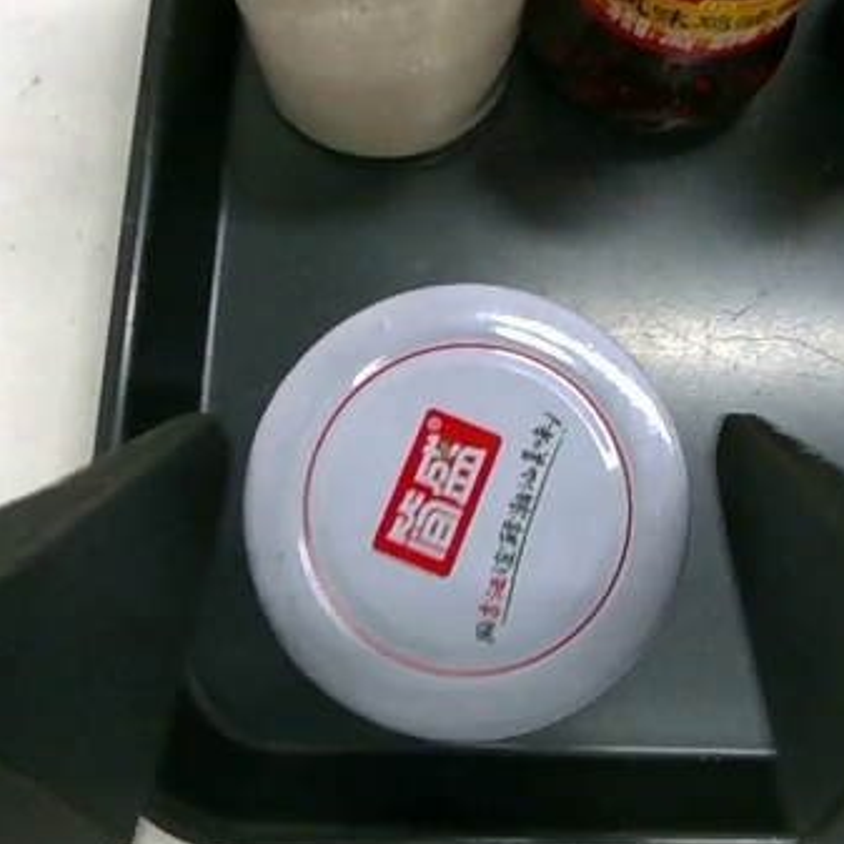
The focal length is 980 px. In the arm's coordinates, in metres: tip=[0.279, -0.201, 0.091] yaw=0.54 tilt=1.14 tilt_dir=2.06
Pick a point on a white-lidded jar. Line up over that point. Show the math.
White-lidded jar: pixel (469, 484)
Where the gripper would land: (466, 438)
Error right in the image ≈ -0.002 m
Error up in the image ≈ -0.008 m
Image right, in the arm's axes = (cos(yaw), sin(yaw)) = (cos(0.54), sin(0.54)) = (0.858, 0.514)
Image up, in the arm's axes = (-sin(yaw), cos(yaw)) = (-0.514, 0.858)
Move = error right × image right + error up × image up = -0.002 × (0.858, 0.514) + (-0.008) × (-0.514, 0.858) = (0.002, -0.008) m
New position = tip + move = (0.279, -0.201) + (0.002, -0.008) = (0.281, -0.209) m
Length of the move = √(0.002² + (-0.008)²) = 0.008 m
Lined up before moving (within 0.02 m)? 0.008 < 0.02, so yes
